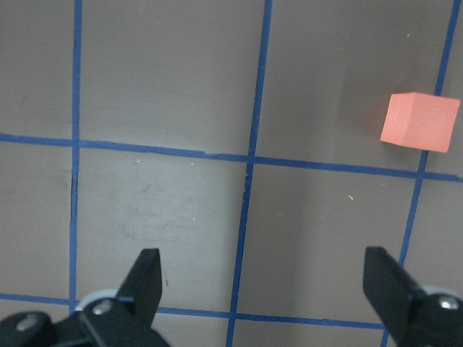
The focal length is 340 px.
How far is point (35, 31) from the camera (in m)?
0.43
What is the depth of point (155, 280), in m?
0.14
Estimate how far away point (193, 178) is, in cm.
47.0
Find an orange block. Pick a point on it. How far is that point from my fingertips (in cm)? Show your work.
Where the fingertips would meet: at (261, 254), depth ≈ 15.9 cm
Orange block: at (420, 119), depth ≈ 40.1 cm
Ahead = object depth - fingertip depth = 40.1 - 15.9 = 24.2 cm
Right of the fingertips ≈ 20.6 cm
Down from the fingertips ≈ -10.1 cm
Straight-line distance = sqrt(ahead^2 + right^2 + down^2) = sqrt(24.2^2 + 20.6^2 + (-10.1)^2) = 33.3 cm
